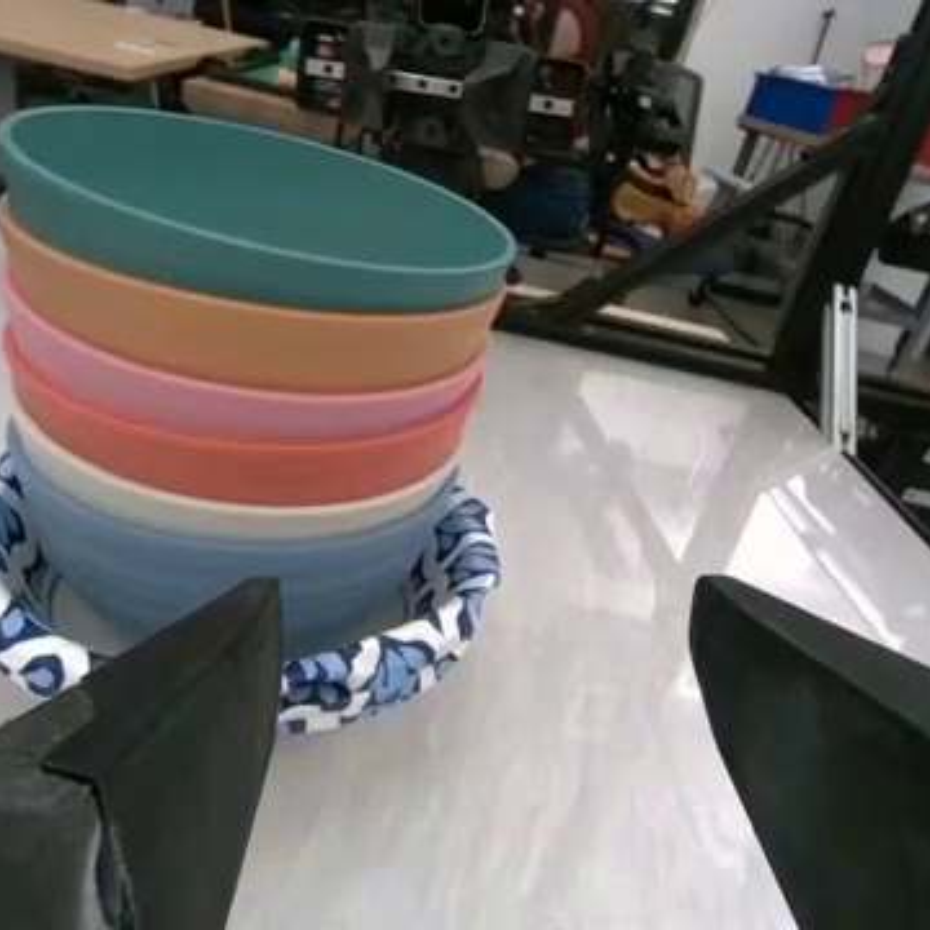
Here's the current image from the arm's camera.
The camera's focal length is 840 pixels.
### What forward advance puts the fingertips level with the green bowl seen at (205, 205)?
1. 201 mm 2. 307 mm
1

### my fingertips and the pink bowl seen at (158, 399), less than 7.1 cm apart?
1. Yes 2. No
2

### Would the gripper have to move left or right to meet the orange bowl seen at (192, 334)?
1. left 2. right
1

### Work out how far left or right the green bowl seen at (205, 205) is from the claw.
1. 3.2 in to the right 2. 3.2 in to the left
2

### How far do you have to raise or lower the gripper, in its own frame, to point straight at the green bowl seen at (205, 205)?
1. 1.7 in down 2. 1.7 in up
2

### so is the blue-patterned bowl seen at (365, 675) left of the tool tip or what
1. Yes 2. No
1

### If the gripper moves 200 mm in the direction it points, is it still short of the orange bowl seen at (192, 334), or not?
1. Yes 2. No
2

